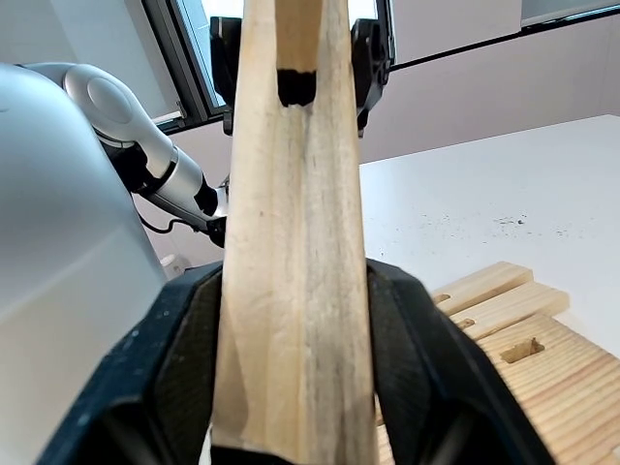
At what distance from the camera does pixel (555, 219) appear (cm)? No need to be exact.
That's 42 centimetres.
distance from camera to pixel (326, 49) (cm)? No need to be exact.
I'd estimate 10 centimetres.
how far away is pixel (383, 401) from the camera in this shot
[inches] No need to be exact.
It's 3 inches away.
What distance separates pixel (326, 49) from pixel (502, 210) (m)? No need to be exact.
About 0.47 metres.
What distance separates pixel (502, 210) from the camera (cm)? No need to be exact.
47 centimetres or so.
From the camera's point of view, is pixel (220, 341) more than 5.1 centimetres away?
yes
